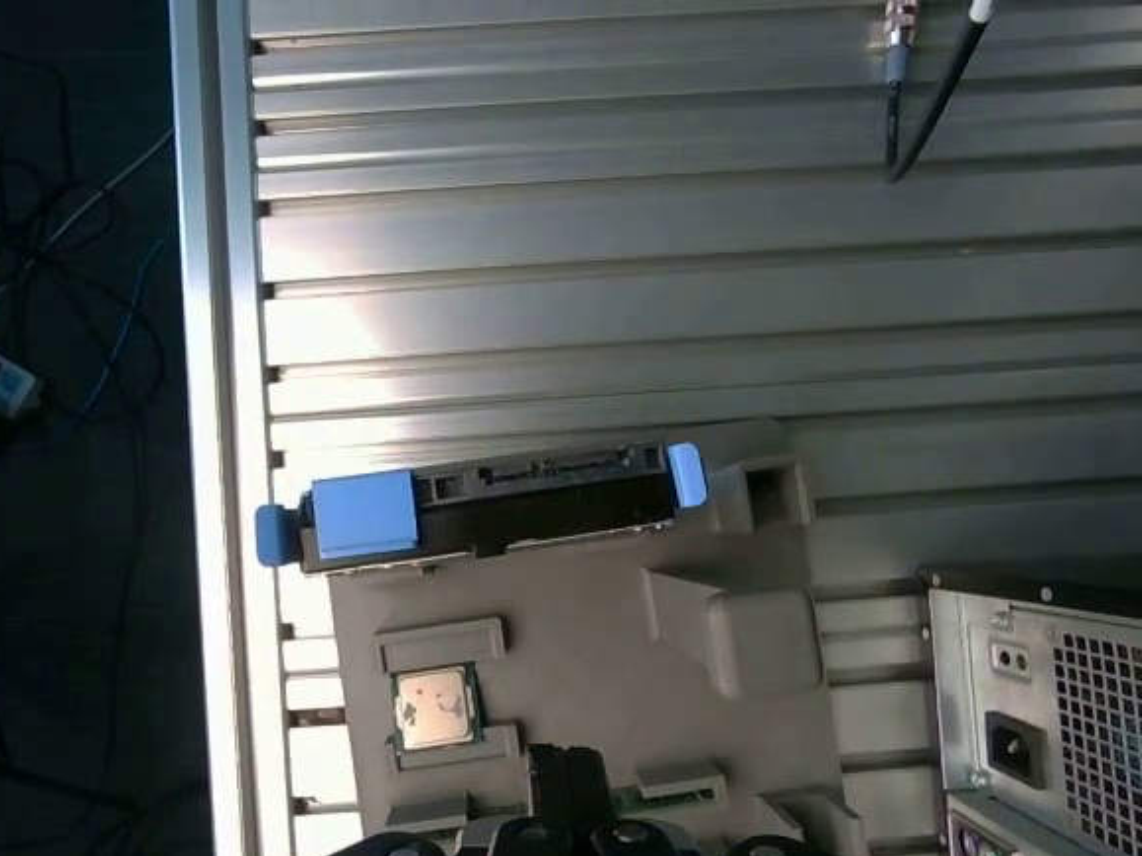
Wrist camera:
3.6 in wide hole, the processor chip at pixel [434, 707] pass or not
yes
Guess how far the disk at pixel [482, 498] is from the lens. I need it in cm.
approx. 20.7 cm
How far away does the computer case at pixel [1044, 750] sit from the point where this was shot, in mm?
approx. 303 mm
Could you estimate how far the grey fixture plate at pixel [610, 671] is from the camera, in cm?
approx. 35.2 cm
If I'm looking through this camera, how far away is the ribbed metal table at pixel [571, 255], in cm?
approx. 36.9 cm
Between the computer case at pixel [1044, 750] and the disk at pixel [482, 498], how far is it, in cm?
approx. 25.8 cm
